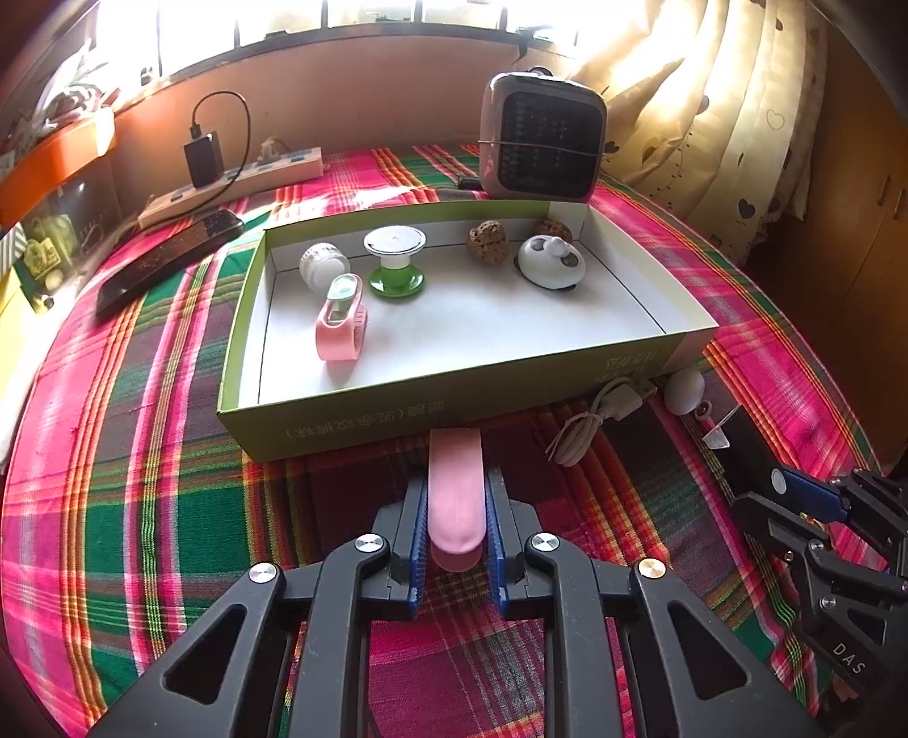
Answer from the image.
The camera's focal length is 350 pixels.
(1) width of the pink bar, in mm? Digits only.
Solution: 17
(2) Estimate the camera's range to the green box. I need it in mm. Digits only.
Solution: 123
